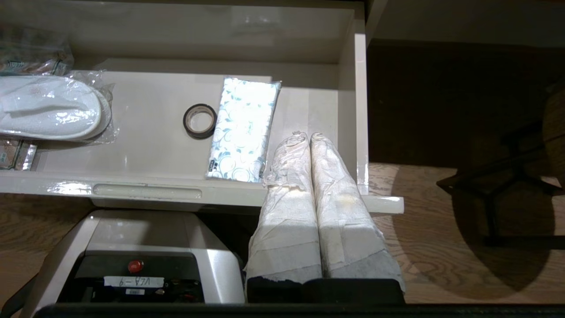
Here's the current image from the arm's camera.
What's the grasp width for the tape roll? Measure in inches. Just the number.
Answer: 2.5
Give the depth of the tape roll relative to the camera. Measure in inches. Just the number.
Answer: 21.6
